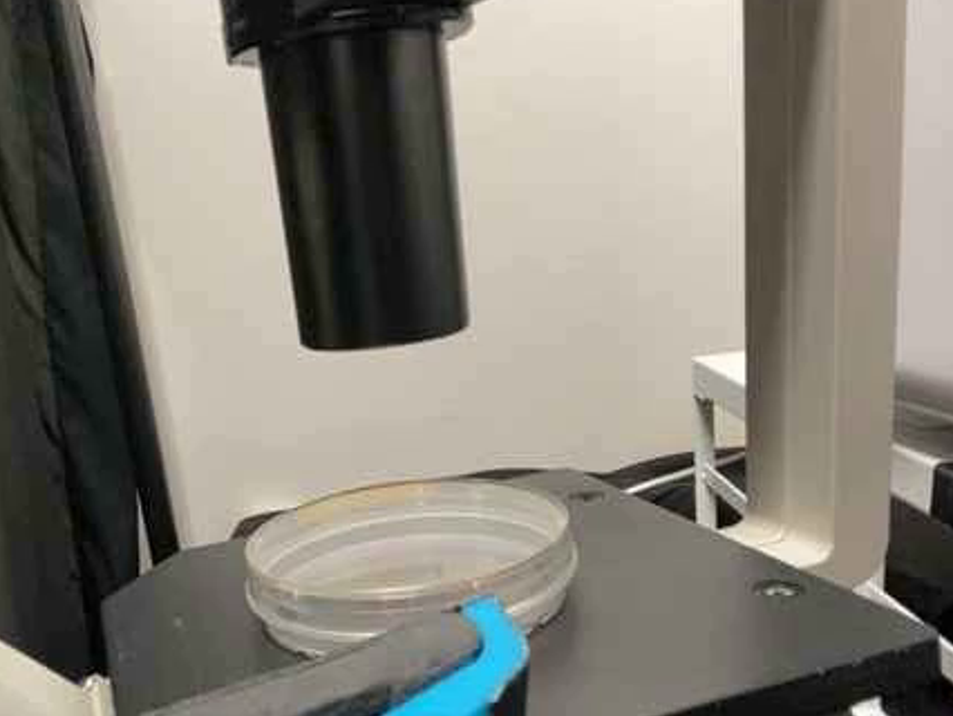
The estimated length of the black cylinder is 2.7 inches.
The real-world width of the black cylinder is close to 1.6 inches.
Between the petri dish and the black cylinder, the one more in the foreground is the black cylinder.
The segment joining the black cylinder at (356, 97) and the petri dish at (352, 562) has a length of 4.8 inches.
